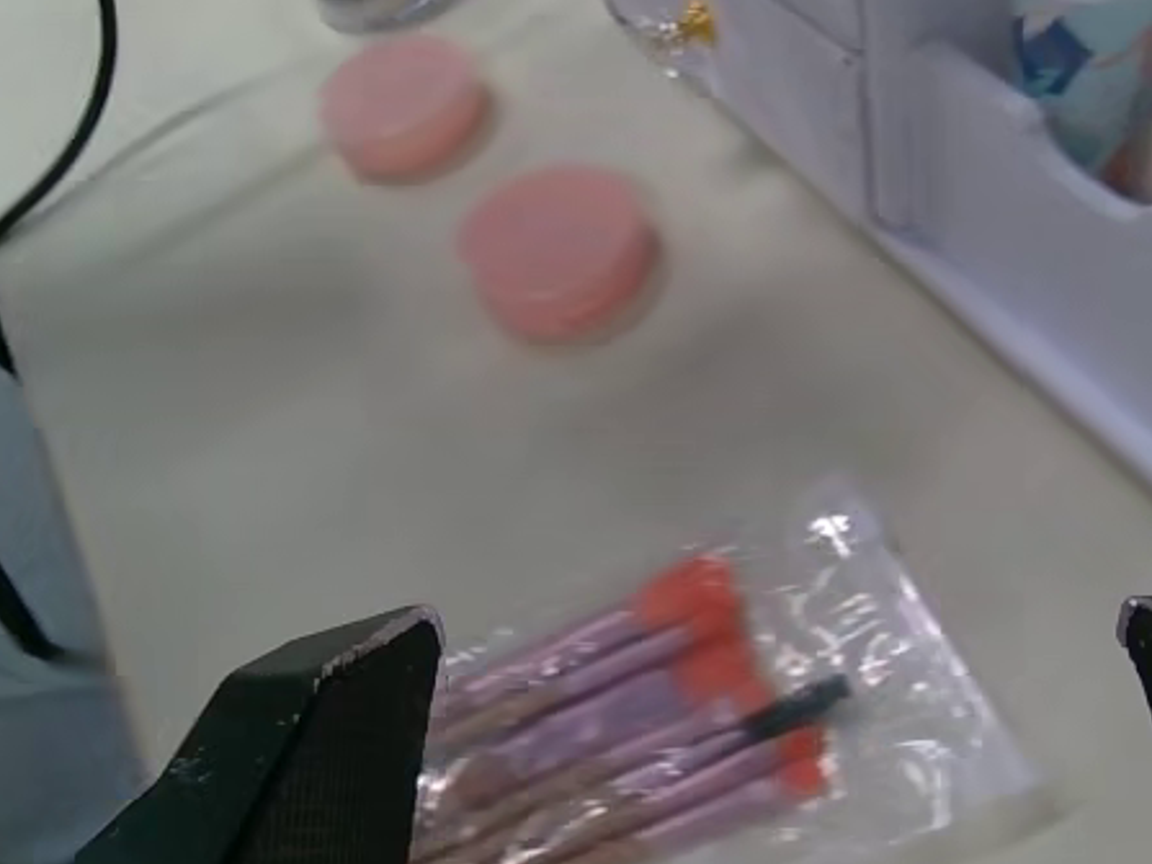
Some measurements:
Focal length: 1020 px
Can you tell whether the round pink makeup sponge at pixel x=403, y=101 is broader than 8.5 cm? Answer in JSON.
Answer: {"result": false}
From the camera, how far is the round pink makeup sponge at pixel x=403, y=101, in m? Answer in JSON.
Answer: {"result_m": 0.334}
